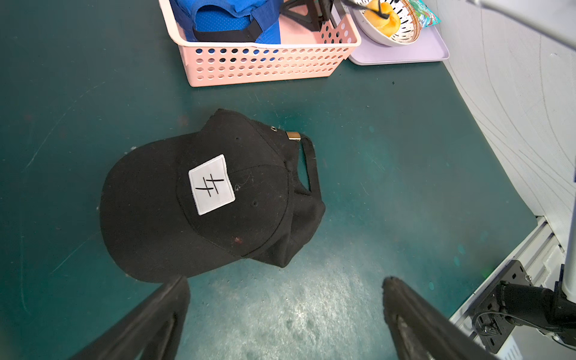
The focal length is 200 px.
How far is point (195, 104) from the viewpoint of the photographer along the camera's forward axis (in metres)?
0.29

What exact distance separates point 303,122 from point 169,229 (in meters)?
0.25

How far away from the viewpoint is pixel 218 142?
0.22 meters

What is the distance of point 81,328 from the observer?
195mm

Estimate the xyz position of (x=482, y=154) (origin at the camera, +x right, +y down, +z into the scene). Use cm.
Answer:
(49.6, -4.5, 50.4)

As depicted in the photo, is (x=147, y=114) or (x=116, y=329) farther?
(x=147, y=114)

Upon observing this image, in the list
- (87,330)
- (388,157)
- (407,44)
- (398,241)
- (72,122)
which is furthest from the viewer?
(407,44)

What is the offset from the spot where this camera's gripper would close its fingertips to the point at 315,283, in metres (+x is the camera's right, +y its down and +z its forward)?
(0.043, 0.091, 0.186)

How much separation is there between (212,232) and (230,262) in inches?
2.01

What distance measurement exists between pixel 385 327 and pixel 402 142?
313 mm

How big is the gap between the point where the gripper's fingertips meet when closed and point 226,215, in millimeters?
127

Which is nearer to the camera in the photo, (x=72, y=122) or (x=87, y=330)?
(x=87, y=330)

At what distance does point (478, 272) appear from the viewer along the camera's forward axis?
388 millimetres

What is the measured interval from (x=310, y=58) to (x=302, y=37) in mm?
100

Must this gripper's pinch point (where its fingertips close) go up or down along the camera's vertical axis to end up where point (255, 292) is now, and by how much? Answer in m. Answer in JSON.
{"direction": "down", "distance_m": 0.088}

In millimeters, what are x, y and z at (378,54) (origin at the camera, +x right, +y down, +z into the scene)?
(215, -256, 461)

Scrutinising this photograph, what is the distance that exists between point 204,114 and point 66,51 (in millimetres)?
177

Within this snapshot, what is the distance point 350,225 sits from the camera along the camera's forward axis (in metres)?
0.32

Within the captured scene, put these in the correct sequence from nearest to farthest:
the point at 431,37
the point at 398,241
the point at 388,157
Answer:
the point at 398,241, the point at 388,157, the point at 431,37

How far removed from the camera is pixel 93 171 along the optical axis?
0.762ft

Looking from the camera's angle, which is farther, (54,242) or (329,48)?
(329,48)

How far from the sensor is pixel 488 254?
16.19 inches

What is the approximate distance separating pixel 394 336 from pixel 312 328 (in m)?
0.21

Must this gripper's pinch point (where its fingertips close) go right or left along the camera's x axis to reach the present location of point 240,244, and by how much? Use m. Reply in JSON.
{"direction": "left", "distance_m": 0.046}

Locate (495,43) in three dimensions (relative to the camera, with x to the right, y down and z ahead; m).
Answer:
(0.533, -0.309, 0.508)

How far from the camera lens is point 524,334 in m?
0.36

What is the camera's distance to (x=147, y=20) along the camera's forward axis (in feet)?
1.00
